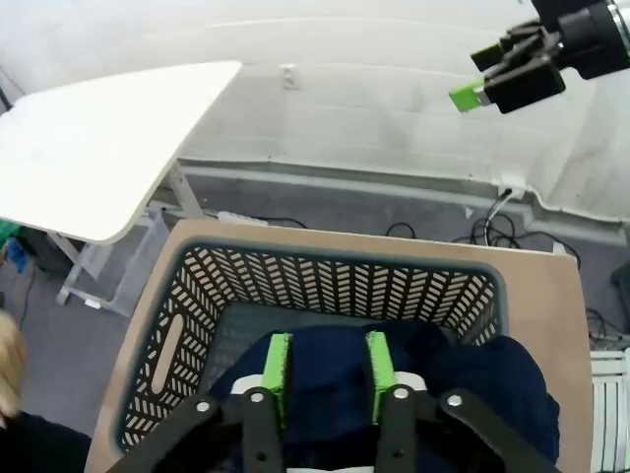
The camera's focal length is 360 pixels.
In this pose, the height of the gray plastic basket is 12.3 cm.
